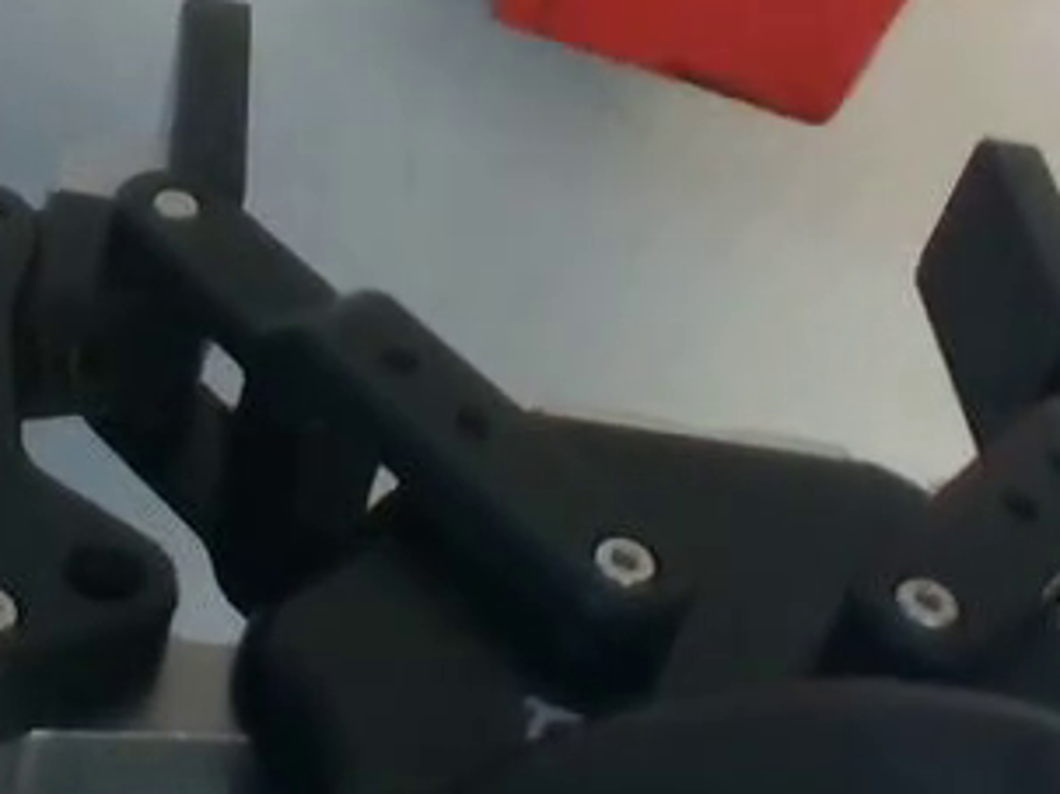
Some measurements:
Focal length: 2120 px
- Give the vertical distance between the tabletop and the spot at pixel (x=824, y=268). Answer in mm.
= 0
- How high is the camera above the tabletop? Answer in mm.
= 293
